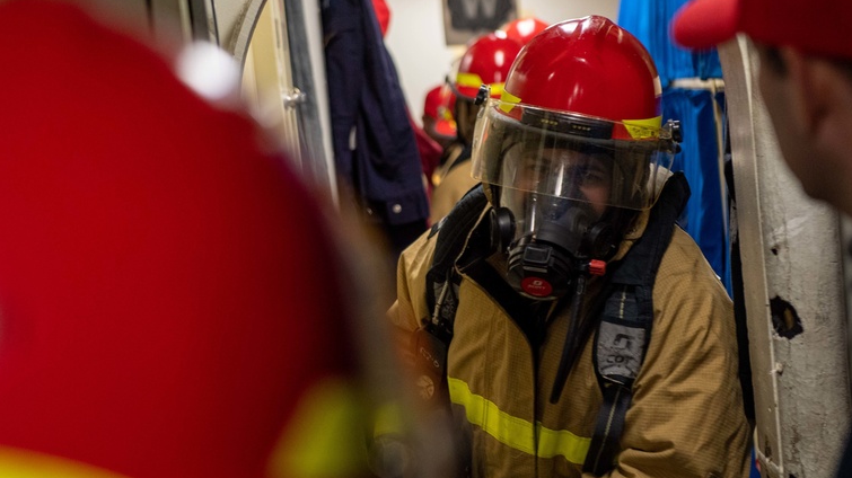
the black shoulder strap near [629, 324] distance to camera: 1.89 m
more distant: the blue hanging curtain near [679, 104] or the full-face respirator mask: The blue hanging curtain
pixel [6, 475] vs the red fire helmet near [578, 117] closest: Pixel [6, 475]
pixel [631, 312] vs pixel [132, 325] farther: Pixel [631, 312]
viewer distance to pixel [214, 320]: 1.07 m
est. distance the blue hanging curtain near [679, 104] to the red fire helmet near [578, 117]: 1.21 m
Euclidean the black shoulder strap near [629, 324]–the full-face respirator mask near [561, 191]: 0.21 m
